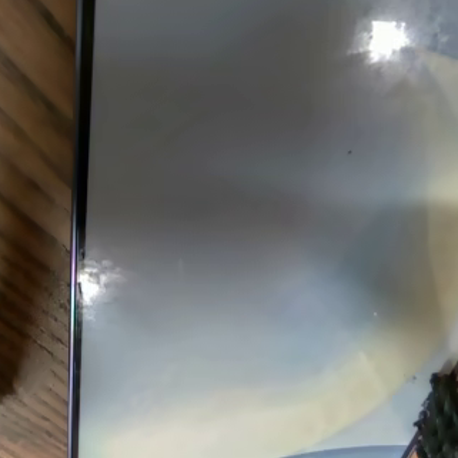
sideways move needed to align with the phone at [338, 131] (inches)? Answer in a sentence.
I'd say 0.9 inches right.

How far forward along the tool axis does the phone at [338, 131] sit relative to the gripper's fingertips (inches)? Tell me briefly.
0.2 inches ahead.

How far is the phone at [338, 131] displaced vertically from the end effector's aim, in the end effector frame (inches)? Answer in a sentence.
It's 2.2 inches up.

